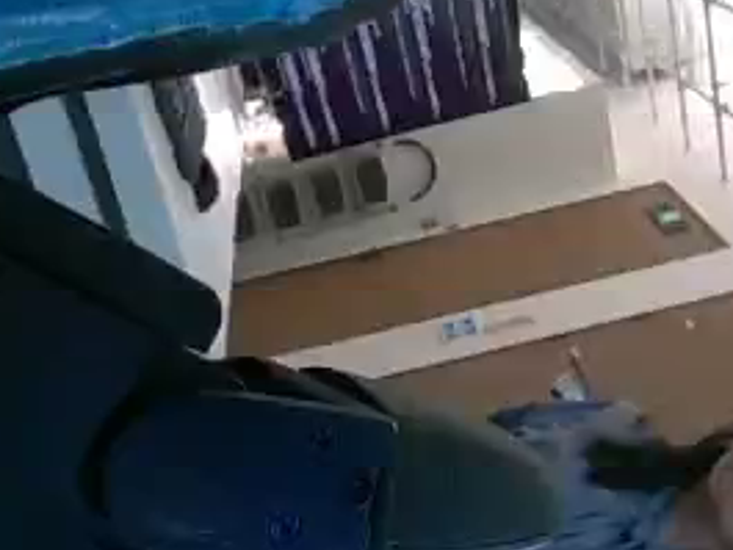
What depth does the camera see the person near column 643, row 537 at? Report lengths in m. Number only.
1.205

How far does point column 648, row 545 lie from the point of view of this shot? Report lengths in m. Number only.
1.203

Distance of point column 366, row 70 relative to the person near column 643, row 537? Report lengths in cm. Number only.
66.5

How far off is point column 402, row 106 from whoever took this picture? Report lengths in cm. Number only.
143.5

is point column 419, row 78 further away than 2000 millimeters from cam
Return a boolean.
False

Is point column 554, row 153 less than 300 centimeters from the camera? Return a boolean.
False

